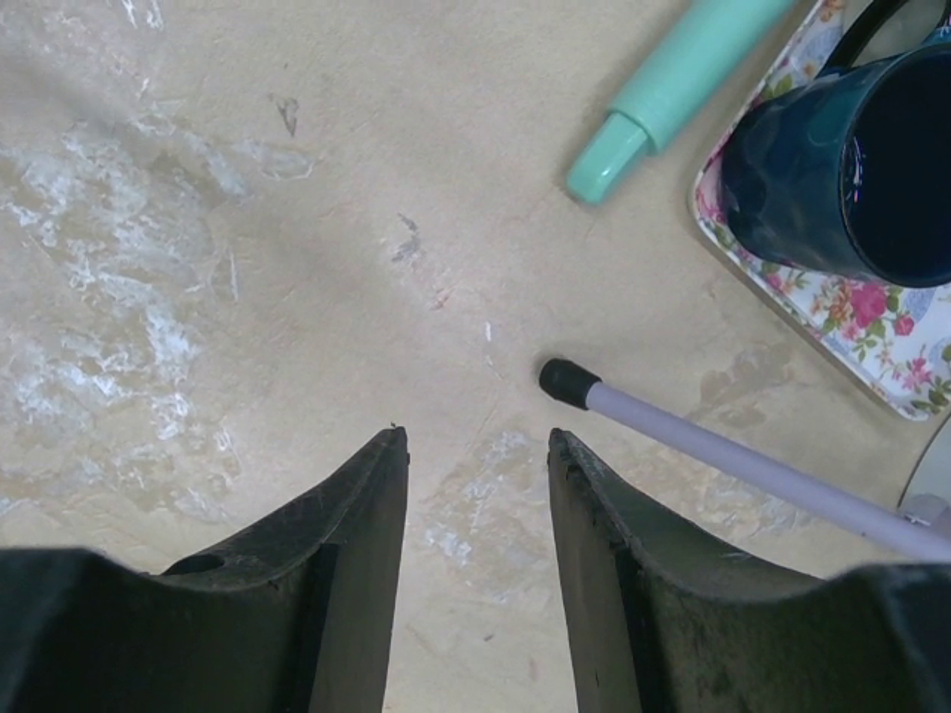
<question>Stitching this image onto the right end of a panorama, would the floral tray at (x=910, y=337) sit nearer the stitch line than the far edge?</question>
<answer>No</answer>
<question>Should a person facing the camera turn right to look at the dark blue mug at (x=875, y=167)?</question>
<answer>No</answer>
